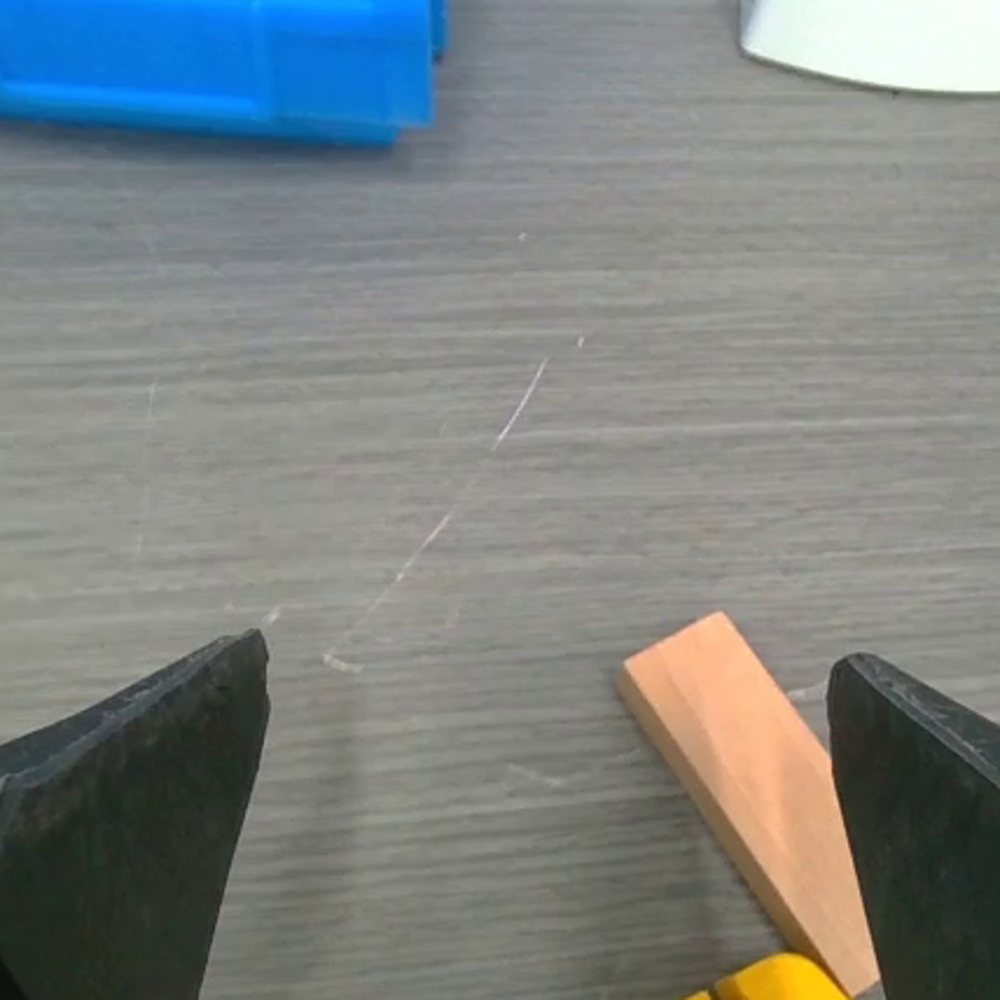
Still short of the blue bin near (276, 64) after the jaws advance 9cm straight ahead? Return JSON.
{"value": true}
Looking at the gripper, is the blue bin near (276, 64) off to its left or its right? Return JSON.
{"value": "left"}
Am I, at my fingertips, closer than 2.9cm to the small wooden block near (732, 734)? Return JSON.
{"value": false}
